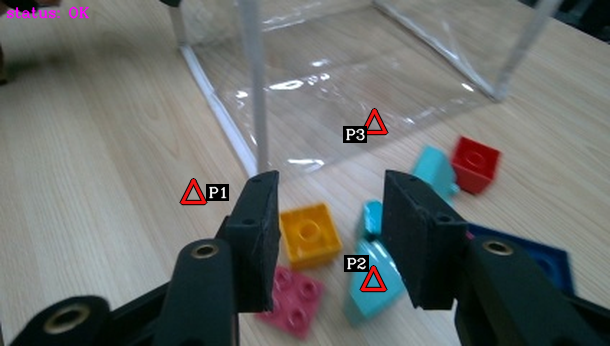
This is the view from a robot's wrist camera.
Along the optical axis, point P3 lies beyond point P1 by 47 mm.
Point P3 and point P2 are 150 mm apart.
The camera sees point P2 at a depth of 161 mm.
